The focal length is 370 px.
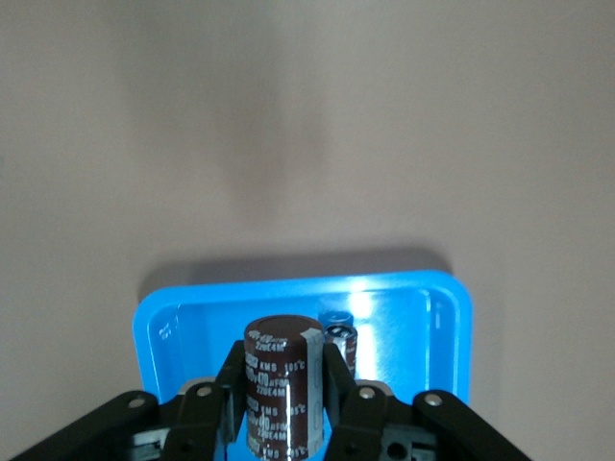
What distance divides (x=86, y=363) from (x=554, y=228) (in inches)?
16.32

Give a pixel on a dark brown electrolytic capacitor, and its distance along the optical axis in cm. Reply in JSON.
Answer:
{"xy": [281, 394], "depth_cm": 12.7}

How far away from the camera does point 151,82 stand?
0.272 m

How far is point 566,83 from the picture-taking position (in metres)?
0.277

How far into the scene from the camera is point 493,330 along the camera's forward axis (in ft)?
1.059

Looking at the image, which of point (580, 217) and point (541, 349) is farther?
point (541, 349)

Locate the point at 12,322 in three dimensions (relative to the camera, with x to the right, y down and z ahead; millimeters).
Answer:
(-253, 75, 314)

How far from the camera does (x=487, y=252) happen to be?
306 mm

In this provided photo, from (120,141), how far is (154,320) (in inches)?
5.46

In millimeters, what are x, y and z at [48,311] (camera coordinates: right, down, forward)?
(-222, 65, 313)

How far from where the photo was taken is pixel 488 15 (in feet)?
0.871

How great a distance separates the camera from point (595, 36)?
270mm

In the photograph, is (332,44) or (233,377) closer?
(233,377)

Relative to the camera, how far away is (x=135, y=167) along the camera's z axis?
286mm

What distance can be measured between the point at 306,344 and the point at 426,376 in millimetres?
244

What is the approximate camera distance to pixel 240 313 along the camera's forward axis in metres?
0.313

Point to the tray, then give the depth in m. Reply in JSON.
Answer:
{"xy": [155, 322], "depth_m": 0.286}

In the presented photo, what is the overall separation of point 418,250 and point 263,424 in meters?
0.211

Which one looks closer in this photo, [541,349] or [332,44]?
[332,44]
